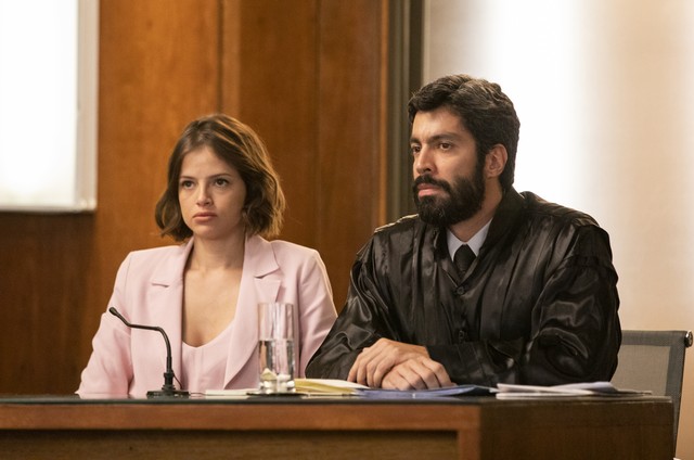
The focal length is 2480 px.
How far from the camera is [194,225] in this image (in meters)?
7.41

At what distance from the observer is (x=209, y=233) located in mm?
7436

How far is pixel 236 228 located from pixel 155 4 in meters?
2.38

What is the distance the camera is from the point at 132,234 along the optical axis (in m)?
9.79

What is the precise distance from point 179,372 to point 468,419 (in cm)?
322

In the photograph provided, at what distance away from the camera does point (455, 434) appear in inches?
155

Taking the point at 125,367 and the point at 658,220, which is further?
the point at 658,220

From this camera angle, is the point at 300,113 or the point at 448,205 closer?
the point at 448,205

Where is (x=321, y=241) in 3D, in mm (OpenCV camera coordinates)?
(-100, 45, 9771)

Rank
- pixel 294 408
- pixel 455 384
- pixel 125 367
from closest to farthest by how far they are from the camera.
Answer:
pixel 294 408, pixel 455 384, pixel 125 367

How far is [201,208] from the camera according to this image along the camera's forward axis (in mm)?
7377

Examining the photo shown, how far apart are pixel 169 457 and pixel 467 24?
5471 mm

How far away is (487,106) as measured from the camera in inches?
252

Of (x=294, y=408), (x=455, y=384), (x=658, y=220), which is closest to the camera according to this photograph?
(x=294, y=408)

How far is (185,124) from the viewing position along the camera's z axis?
9.74m

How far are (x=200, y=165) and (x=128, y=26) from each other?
2.47 meters

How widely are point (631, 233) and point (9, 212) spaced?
8.20 ft

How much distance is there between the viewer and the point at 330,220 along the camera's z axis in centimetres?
978

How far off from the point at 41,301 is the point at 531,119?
2.07m

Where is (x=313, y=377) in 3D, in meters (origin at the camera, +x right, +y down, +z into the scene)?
(-0.08, 0.35, 5.97)

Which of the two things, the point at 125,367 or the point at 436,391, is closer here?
the point at 436,391

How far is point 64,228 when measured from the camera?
982 centimetres

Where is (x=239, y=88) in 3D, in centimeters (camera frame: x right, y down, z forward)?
(-42, -55, 958)
